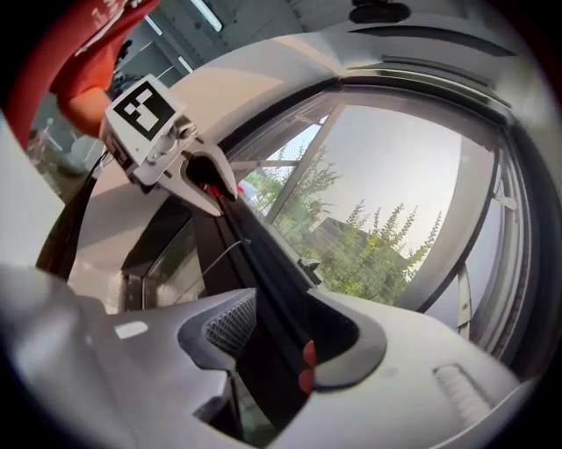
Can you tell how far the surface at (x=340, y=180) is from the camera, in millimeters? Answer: 473
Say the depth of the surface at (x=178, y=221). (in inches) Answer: 18.1
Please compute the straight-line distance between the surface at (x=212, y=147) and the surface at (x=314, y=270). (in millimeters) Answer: 464
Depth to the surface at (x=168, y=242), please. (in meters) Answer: 0.477
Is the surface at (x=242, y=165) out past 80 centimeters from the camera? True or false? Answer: false
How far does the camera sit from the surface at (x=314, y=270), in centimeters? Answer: 46.2
